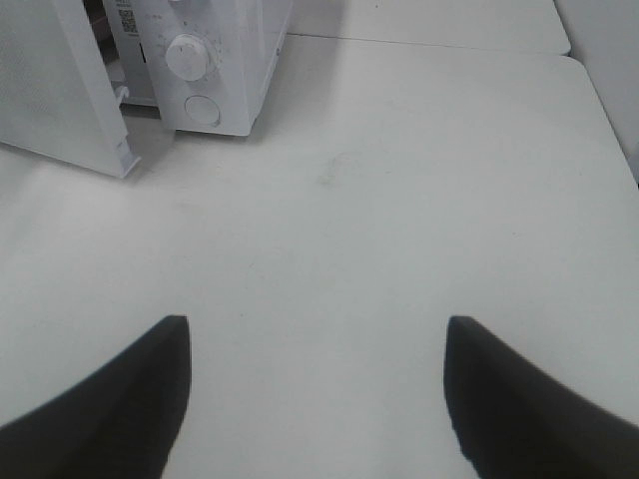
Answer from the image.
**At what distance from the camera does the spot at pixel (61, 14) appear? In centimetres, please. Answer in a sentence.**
The spot at pixel (61, 14) lies at roughly 36.4 cm from the camera.

